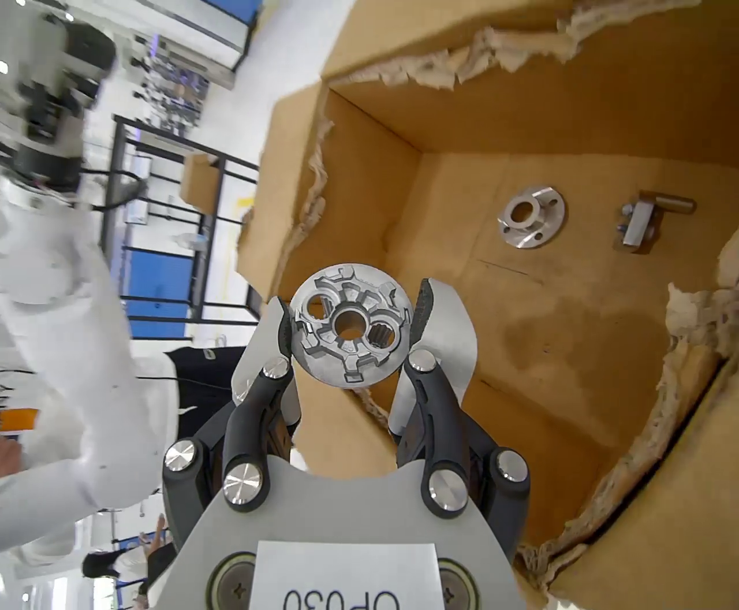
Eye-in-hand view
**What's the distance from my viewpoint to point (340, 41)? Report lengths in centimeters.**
23.9 cm.

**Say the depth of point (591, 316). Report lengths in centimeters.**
20.9 cm.

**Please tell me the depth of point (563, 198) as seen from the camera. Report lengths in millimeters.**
228 mm.

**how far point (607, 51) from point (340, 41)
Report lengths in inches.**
8.5 in.

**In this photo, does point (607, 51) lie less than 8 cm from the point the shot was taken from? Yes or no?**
No.

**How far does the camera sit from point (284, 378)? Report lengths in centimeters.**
8.2 cm.

